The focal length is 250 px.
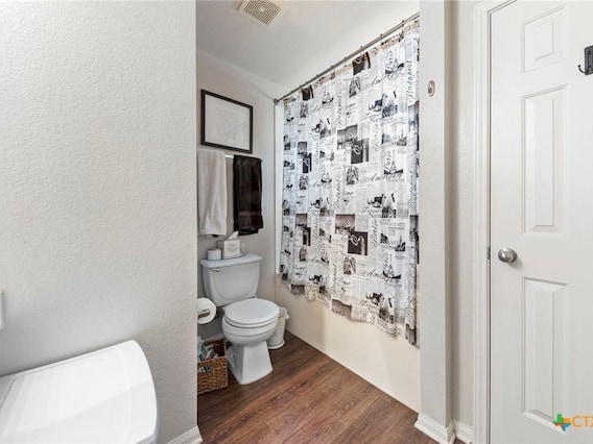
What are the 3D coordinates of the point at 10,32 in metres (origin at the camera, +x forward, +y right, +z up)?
(0.81, -0.87, 0.58)

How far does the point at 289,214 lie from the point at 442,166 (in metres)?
1.33

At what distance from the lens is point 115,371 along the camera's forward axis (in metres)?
0.80

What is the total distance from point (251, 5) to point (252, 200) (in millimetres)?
1272

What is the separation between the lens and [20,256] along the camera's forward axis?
82 cm

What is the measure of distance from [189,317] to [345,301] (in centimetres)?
100

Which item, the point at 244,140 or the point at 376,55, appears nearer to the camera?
the point at 376,55

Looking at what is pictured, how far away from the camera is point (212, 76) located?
2001 millimetres

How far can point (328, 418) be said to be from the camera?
132 centimetres

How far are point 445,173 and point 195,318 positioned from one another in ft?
4.36

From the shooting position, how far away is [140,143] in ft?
3.31

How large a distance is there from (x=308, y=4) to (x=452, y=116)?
43.2 inches

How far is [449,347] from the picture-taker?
114cm

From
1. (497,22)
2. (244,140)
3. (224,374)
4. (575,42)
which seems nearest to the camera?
(575,42)

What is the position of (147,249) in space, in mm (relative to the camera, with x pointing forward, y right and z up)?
(1035, -597, -112)

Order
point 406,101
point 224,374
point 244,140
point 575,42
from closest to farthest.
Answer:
point 575,42
point 406,101
point 224,374
point 244,140

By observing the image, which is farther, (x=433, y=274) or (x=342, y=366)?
(x=342, y=366)

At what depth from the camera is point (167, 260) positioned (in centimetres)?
108

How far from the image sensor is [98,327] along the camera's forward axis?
0.94 metres

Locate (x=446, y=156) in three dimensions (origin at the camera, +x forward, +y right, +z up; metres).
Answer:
(1.12, 0.70, 0.30)

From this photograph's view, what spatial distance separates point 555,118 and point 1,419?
1.88 m

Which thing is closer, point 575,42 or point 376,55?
point 575,42

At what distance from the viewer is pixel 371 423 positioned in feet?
4.19
